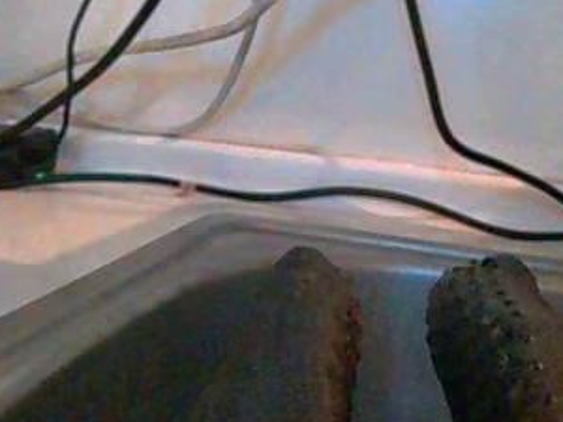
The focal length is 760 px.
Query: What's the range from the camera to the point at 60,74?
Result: 0.549 meters.
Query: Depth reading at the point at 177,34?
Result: 0.517 meters.
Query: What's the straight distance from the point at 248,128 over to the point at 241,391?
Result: 0.465 meters.
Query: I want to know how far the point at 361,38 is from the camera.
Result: 0.489 meters.
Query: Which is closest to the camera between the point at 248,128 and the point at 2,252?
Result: The point at 2,252.
